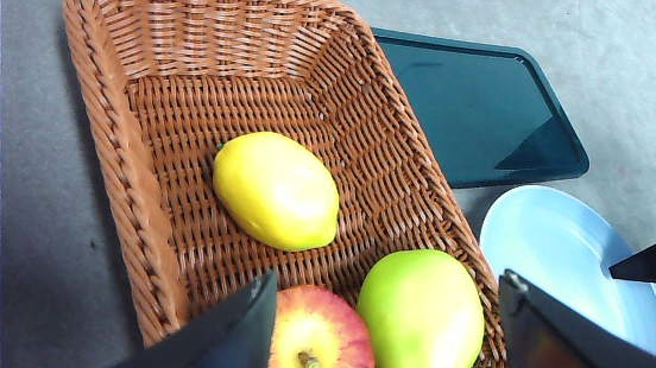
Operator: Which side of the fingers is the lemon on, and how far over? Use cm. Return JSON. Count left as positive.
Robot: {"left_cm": 6.1}
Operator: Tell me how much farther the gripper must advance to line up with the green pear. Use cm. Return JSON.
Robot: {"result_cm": 11.6}
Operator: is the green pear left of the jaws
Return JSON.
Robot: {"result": false}
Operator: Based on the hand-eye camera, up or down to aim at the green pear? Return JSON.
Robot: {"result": "down"}
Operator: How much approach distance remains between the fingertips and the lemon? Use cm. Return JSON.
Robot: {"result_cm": 16.0}
